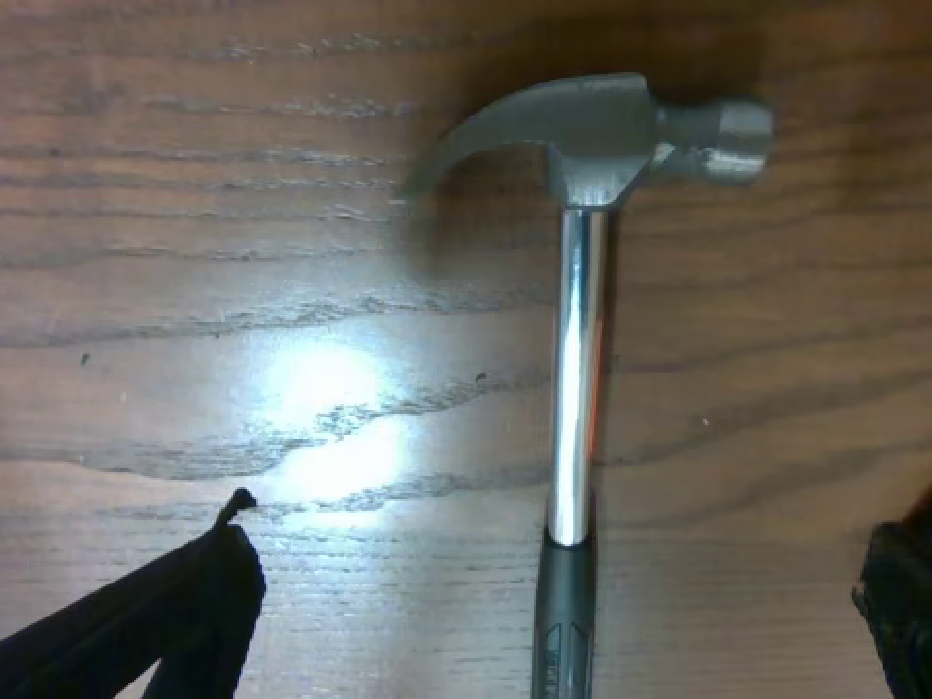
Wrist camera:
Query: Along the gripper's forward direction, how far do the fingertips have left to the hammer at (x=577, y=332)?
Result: Close to 52 mm.
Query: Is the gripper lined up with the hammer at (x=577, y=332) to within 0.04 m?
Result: yes
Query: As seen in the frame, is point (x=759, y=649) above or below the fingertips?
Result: In the frame, point (x=759, y=649) is below the fingertips.
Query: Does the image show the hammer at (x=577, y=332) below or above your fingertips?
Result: The hammer at (x=577, y=332) appears above the fingertips in the image.
